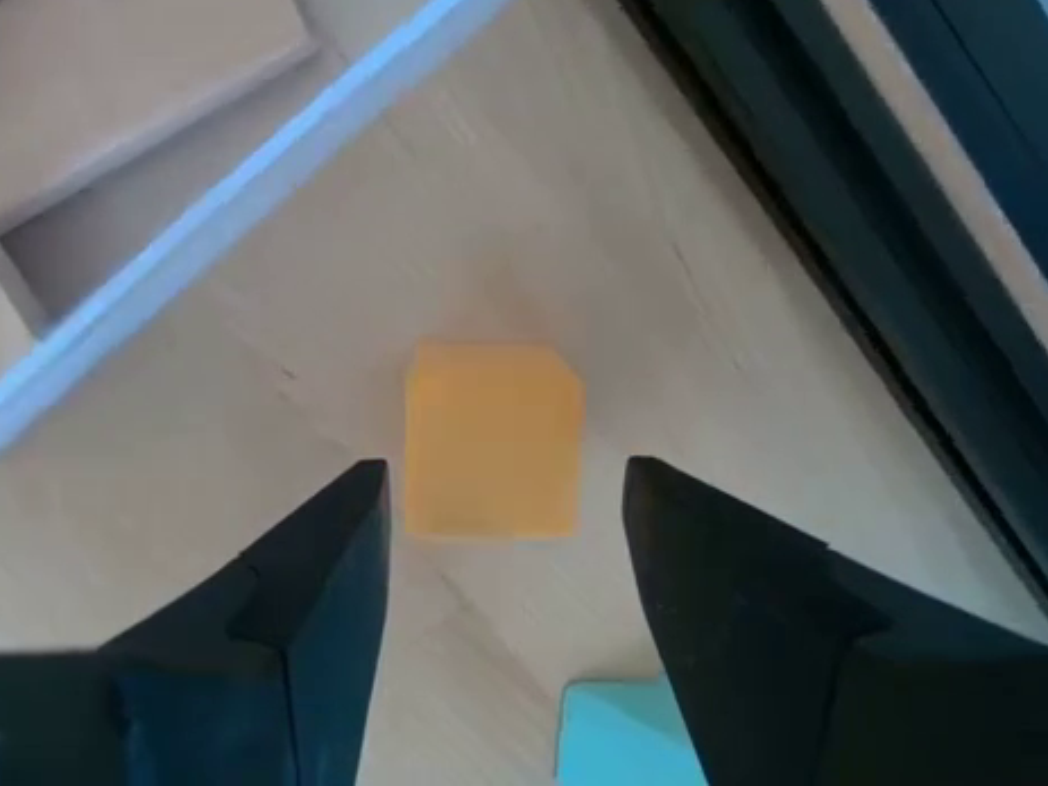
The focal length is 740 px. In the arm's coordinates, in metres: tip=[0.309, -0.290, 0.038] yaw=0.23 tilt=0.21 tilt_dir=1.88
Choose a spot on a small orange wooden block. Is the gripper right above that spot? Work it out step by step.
Small orange wooden block: at (494, 393)
Where the gripper would land: (494, 462)
Error right in the picture: about 0.000 m
Error up in the picture: about 0.012 m
Picture right, in the arm's axes = (cos(yaw), sin(yaw)) = (cos(0.23), sin(0.23)) = (0.974, 0.228)
Picture up, in the arm's axes = (-sin(yaw), cos(yaw)) = (-0.228, 0.974)
Move = error right * picture right + error up * picture up = 0.000 * (0.974, 0.228) + 0.012 * (-0.228, 0.974) = (-0.003, 0.012) m
Goal = tip + move = (0.309, -0.290) + (-0.003, 0.012) = (0.306, -0.278) m
Distance to move = sqrt((-0.003)^2 + 0.012^2) = 0.012 m
Lined up (within 0.02 m)? 0.012 < 0.02, so yes
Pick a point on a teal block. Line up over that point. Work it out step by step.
Teal block: at (625, 744)
Where the gripper would land: (494, 462)
Error right in the picture: about 0.032 m
Error up in the picture: about -0.072 m
Picture right, in the arm's axes = (cos(yaw), sin(yaw)) = (cos(0.23), sin(0.23)) = (0.974, 0.228)
Picture up, in the arm's axes = (-sin(yaw), cos(yaw)) = (-0.228, 0.974)
Move = error right * picture right + error up * picture up = 0.032 * (0.974, 0.228) + (-0.072) * (-0.228, 0.974) = (0.048, -0.063) m
Goal = tip + move = (0.309, -0.290) + (0.048, -0.063) = (0.357, -0.353) m
Distance to move = sqrt(0.048^2 + (-0.063)^2) = 0.079 m
Lined up to begin with (within 0.02 m)? 0.079 >= 0.02, so no
